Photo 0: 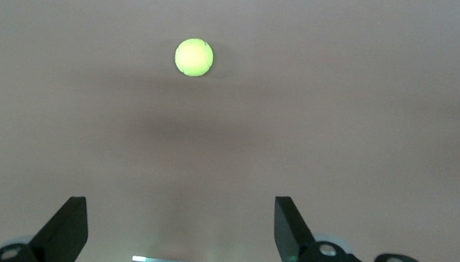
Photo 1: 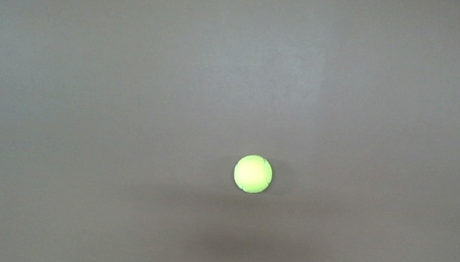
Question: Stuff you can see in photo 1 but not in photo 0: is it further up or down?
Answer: Up

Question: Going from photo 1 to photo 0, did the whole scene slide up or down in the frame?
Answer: Up

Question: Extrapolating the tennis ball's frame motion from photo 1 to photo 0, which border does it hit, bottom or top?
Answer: Top

